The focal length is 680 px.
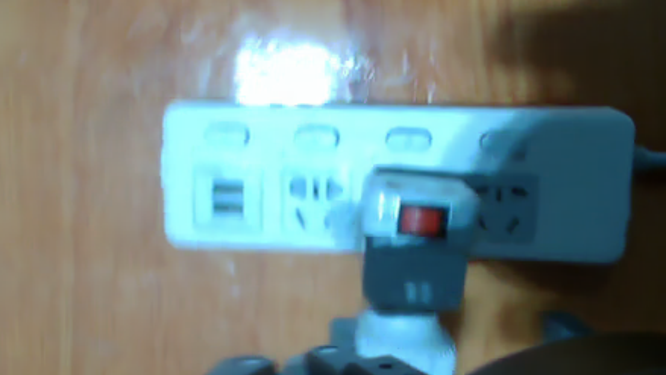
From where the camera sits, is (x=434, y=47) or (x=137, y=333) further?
(x=137, y=333)

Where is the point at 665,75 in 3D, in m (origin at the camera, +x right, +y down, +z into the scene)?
(0.158, -0.053, 0.328)

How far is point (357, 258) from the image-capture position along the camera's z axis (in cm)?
35.4

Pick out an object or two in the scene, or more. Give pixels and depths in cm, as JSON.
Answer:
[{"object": "strip", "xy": [289, 178], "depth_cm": 31.7}, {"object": "red rocker switch", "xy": [424, 219], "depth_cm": 24.9}]

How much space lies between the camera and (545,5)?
32.6 cm

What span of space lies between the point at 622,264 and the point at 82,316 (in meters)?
0.281

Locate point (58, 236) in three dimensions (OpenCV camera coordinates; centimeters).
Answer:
(-14.5, 2.6, 36.4)

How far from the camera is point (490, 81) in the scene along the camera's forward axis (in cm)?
33.4

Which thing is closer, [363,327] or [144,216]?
[363,327]

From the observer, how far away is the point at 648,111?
33.1 centimetres

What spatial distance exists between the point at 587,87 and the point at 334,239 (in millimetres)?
142

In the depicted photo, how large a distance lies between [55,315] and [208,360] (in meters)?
0.086

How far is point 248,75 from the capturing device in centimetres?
34.2

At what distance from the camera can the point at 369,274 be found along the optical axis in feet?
0.848

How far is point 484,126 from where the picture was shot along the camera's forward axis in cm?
30.6

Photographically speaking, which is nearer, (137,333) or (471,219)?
(471,219)

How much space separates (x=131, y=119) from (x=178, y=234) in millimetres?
69

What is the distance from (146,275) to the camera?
0.364 meters
